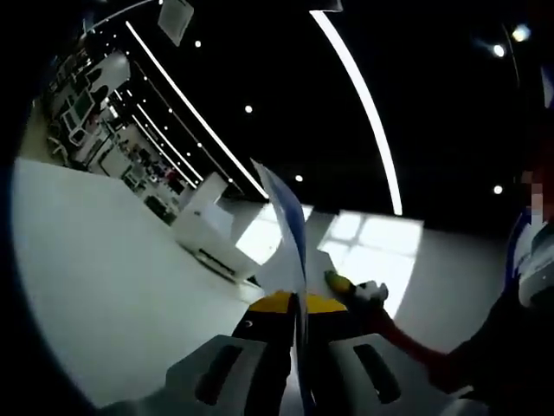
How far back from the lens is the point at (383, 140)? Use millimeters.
1701
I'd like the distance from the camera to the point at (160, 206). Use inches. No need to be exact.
101
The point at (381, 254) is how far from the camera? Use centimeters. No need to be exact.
260
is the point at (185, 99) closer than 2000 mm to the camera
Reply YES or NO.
NO
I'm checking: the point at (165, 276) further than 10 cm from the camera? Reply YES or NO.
YES
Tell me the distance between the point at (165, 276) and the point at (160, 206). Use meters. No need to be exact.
3.10
